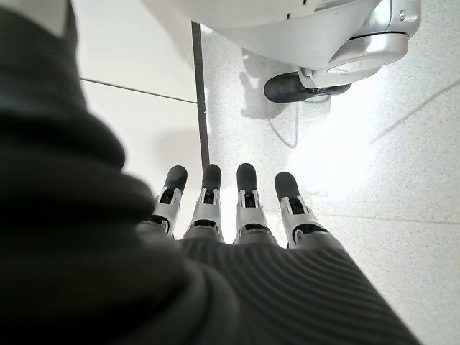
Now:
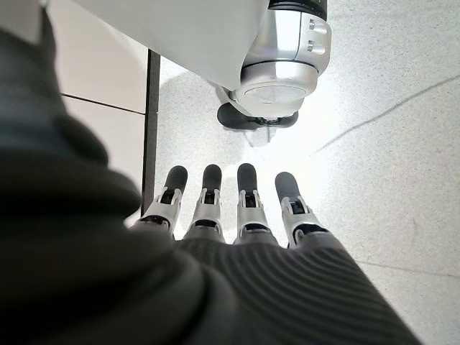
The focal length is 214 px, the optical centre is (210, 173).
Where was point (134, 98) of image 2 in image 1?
[185, 87]
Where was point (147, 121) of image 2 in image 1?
[199, 110]
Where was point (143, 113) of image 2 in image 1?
[195, 101]
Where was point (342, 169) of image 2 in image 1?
[409, 127]
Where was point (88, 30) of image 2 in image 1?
[147, 32]
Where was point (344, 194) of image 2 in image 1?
[413, 153]
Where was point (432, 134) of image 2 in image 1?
out of view
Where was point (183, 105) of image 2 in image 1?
[229, 89]
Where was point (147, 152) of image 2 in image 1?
[201, 139]
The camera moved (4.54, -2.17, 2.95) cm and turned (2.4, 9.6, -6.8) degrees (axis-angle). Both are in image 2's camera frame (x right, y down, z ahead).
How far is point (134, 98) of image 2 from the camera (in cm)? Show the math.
In image 1: (185, 87)
Lens distortion: small
Without the rotation = (185, 87) rotated by (-2.4, -9.6, 6.8) degrees = (159, 90)
Disparity in x = 159 - 134 = 25 px
Pixels from centre = 159 - 210 = -51 px
Depth = (focal length * move right - pixels from centre * move ahead) / disparity = (214 * 4.54 - (-51) * 2.95) / 25 = (971.56 - (-150.45)) / 25 = 1122.01 / 25 = 44.9 cm
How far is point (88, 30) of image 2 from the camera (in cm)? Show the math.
In image 1: (147, 32)
Lens distortion: small
Without the rotation = (147, 32) rotated by (-2.4, -9.6, 6.8) degrees = (126, 28)
Disparity in x = 126 - 88 = 38 px
Pixels from centre = 126 - 210 = -84 px
Depth = (focal length * move right - pixels from centre * move ahead) / disparity = (214 * 4.54 - (-84) * 2.95) / 38 = (971.56 - (-247.8)) / 38 = 1219.36 / 38 = 32.1 cm
